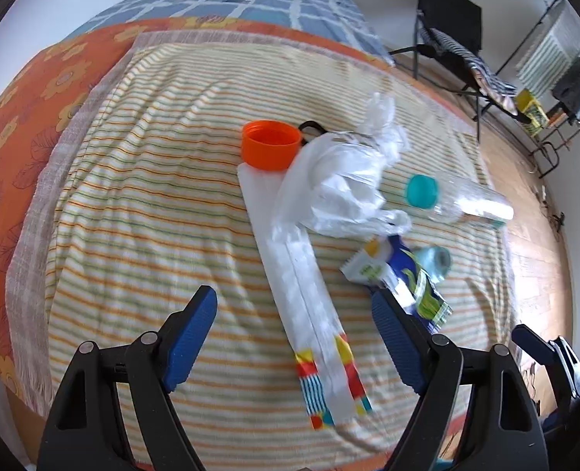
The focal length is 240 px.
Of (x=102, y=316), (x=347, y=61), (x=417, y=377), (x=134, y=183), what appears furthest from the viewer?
(x=347, y=61)

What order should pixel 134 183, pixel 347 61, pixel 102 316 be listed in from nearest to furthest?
pixel 102 316
pixel 134 183
pixel 347 61

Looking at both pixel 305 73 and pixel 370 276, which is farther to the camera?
pixel 305 73

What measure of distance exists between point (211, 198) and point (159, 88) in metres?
0.152

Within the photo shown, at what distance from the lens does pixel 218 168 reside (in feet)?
0.588

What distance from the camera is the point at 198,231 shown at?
0.525 feet

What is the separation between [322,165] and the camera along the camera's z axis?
0.140 m

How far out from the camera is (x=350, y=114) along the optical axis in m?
0.245

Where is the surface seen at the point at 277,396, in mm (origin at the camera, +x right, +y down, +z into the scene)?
(-9, 112, 138)

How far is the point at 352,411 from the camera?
12.8 centimetres

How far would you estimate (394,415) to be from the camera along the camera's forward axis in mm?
151

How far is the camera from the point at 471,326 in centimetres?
19.9

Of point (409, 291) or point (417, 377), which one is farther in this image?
point (409, 291)

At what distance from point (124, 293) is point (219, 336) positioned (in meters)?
0.072

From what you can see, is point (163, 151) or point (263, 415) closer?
point (263, 415)

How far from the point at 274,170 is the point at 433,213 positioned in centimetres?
16.1

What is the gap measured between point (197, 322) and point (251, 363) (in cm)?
7.2

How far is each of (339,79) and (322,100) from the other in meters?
0.072

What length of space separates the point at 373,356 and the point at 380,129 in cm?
19.9

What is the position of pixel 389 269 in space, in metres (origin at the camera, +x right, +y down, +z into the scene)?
(0.071, 0.025, 0.161)

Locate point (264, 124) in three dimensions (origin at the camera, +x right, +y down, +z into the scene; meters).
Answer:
(-0.020, -0.088, 0.176)

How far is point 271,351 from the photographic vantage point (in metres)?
0.147

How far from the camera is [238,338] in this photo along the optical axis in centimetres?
14.4
